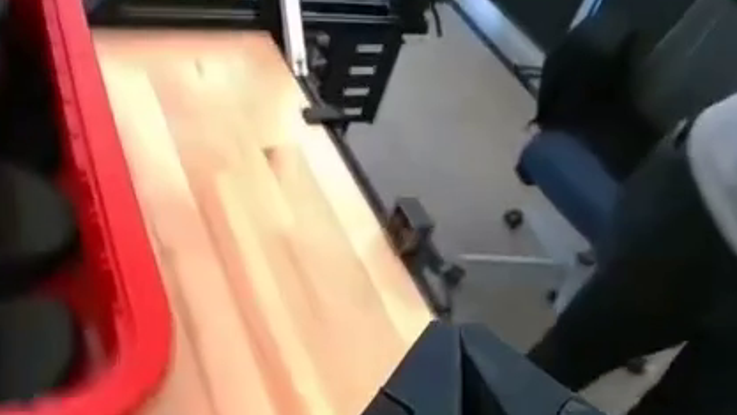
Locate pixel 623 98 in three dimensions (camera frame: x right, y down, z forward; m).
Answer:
(0.706, -0.303, 1.557)

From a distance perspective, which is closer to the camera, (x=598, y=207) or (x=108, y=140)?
(x=108, y=140)

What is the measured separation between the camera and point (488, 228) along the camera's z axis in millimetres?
2049

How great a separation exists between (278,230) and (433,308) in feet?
0.573

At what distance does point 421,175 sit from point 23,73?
5.566 ft

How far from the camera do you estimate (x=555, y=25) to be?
9.503ft

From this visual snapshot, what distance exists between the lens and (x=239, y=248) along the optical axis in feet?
1.830

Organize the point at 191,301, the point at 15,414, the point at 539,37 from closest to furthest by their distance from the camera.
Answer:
1. the point at 15,414
2. the point at 191,301
3. the point at 539,37

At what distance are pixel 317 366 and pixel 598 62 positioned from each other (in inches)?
48.15

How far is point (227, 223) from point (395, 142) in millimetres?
1740

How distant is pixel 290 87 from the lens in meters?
0.768

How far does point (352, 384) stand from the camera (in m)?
0.480

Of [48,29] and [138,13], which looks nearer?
[48,29]

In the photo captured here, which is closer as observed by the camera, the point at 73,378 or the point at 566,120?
the point at 73,378

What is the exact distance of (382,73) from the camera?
1056 mm

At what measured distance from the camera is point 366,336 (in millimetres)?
517

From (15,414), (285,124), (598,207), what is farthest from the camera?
(598,207)

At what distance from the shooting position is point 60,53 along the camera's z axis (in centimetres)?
38.3

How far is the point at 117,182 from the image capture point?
31.4cm

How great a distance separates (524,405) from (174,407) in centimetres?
41.9

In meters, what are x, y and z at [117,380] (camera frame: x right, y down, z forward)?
(-0.106, 0.073, 0.244)

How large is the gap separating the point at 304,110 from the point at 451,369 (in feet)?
2.228

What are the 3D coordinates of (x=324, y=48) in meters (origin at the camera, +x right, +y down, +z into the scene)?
(-0.071, -0.261, 0.965)
